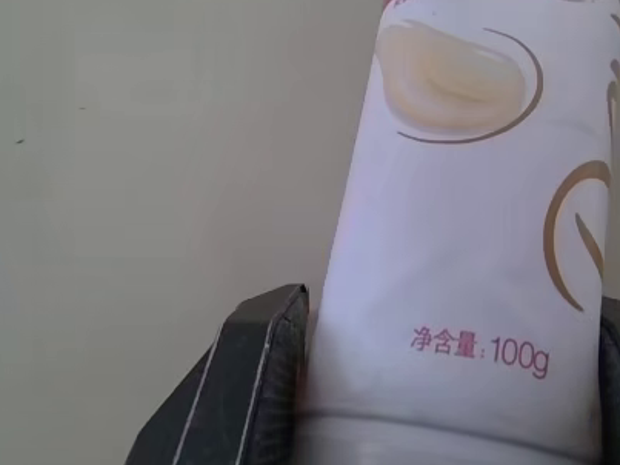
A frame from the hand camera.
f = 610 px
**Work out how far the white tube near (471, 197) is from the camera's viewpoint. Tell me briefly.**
Approximately 8.2 cm.

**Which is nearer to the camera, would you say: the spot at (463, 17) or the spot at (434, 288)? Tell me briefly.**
The spot at (434, 288) is closer to the camera.

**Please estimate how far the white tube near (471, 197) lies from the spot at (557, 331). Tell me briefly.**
2.1 cm or so.

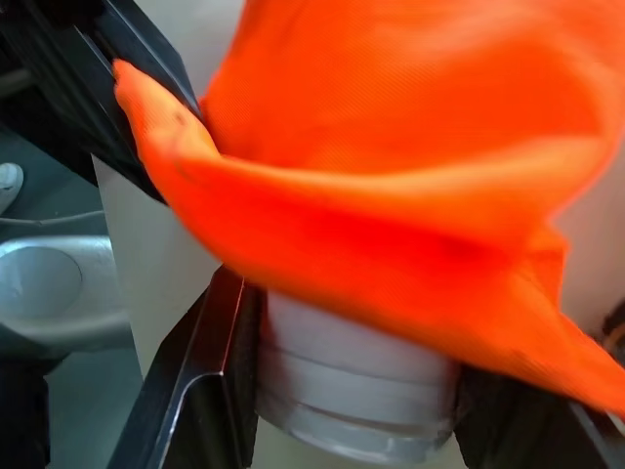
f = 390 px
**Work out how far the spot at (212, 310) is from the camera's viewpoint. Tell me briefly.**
Approximately 6.8 cm.

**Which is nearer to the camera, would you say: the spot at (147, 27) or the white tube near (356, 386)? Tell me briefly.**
The white tube near (356, 386) is closer to the camera.

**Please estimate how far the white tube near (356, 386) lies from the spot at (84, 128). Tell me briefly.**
8.3 cm or so.

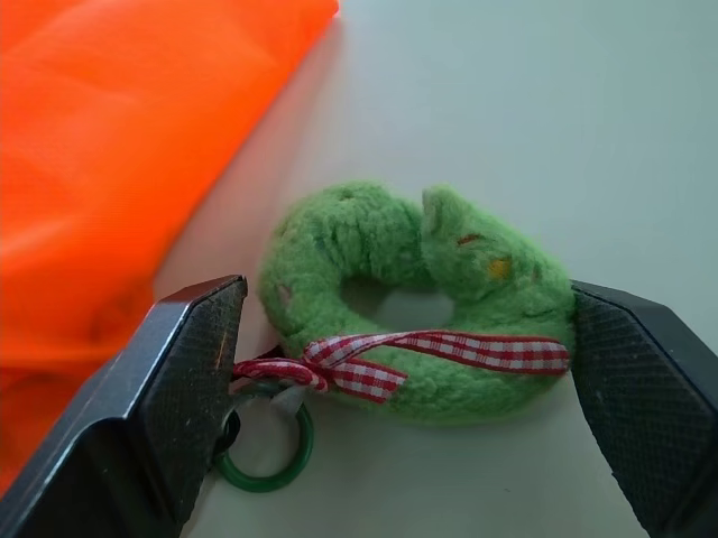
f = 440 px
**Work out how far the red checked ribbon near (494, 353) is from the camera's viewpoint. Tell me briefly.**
Approximately 8.5 cm.

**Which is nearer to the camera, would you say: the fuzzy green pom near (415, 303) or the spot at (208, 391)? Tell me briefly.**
The spot at (208, 391) is closer to the camera.

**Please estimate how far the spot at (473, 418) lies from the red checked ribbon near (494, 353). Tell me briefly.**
1.4 cm or so.

